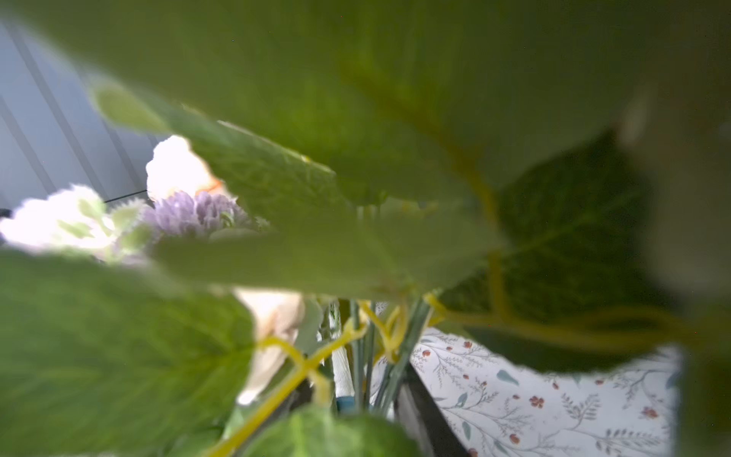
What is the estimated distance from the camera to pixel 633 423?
29.0cm

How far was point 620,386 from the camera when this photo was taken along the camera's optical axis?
0.326 m

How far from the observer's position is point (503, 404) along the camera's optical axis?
352 mm

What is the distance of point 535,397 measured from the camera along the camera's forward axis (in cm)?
34.6

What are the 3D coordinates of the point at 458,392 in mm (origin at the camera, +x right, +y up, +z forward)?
(161, -242, 389)

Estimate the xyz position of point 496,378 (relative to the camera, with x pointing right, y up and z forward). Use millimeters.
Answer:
(218, -222, 387)

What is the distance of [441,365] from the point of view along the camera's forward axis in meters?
0.439

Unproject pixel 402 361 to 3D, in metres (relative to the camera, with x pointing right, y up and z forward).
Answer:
(0.016, -0.042, 0.083)

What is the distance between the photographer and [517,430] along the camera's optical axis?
1.049 feet

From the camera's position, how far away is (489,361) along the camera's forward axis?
16.34 inches

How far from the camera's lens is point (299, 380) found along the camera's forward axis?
0.256ft

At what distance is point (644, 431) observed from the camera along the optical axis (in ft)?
0.922
